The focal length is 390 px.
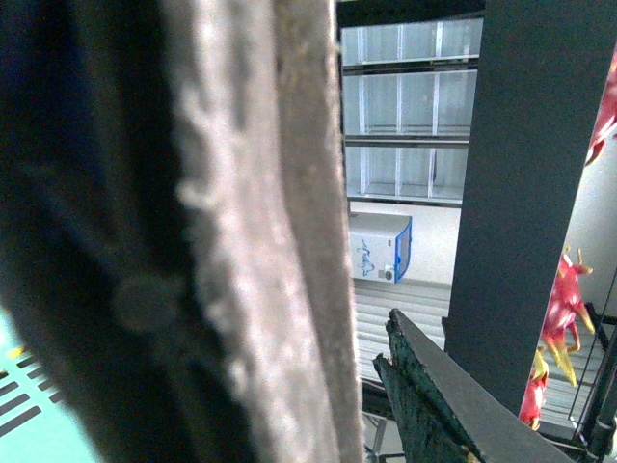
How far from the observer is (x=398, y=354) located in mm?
88

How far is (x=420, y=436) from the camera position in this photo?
0.253ft

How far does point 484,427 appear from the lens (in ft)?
0.207

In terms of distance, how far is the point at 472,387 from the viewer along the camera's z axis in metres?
0.072

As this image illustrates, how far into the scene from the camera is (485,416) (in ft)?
0.214

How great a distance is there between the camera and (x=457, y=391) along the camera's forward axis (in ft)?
0.231

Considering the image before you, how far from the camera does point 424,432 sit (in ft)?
0.247
